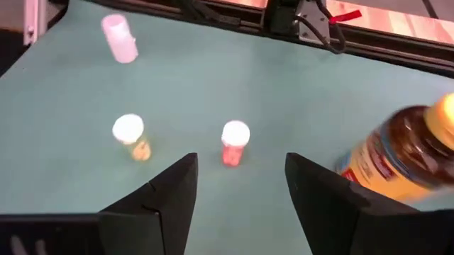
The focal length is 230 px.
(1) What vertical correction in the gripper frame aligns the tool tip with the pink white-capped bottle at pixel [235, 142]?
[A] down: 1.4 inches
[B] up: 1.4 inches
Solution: [A]
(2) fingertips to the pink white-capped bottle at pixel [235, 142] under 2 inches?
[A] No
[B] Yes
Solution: [A]
